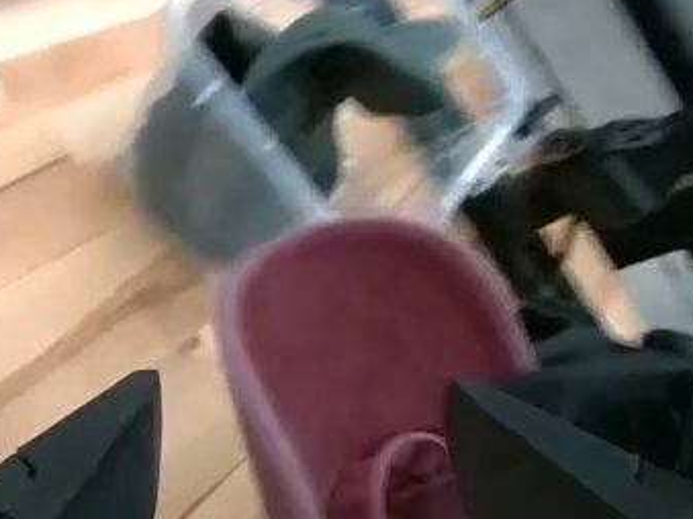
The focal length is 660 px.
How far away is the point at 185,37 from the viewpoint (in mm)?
325

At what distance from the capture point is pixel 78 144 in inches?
17.15

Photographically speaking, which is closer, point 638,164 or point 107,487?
point 107,487

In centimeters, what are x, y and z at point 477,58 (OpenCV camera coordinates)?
(9.6, -15.2, 52.5)

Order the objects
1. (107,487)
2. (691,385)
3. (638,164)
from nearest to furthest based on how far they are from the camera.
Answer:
(107,487) < (691,385) < (638,164)

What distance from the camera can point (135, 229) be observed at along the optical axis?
0.442 m

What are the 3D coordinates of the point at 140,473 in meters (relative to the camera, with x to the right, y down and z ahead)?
(-0.028, 0.029, 0.086)

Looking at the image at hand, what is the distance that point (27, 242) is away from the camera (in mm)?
389

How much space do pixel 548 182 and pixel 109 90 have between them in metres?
0.393

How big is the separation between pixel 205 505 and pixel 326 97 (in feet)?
0.857

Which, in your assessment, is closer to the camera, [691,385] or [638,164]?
[691,385]

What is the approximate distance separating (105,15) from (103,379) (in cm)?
27.6

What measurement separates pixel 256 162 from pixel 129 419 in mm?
270

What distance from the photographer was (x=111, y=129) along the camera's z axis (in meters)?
0.456

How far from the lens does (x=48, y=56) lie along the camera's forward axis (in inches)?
17.44

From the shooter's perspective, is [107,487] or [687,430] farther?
[687,430]

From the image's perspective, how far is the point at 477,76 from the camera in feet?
1.731

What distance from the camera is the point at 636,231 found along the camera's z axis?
0.922m

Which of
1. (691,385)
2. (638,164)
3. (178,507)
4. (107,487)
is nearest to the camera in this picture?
(107,487)

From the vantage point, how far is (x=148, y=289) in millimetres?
432

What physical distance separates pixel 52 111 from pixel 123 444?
0.413m

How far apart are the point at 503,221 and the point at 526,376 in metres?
0.454

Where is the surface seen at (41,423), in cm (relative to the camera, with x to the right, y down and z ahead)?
(-17.6, 9.5, 35.9)
